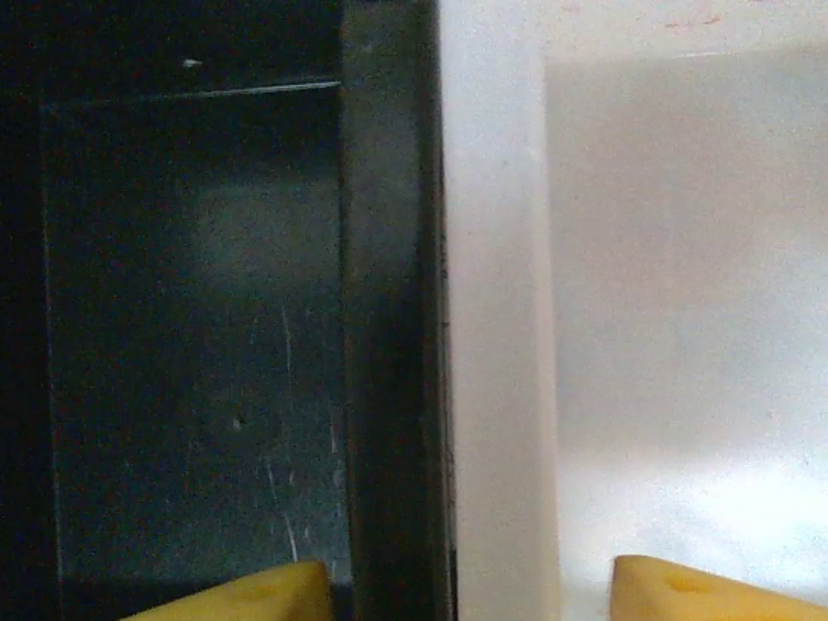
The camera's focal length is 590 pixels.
Cropping away the half of the image without the part of the black tray at (188, 335), which half would be kept, left or right?
A: left B: right
A: left
Which vertical edge of the picture, left or right, is nearest to the black tray at (188, 335)?
A: right B: left
B: left
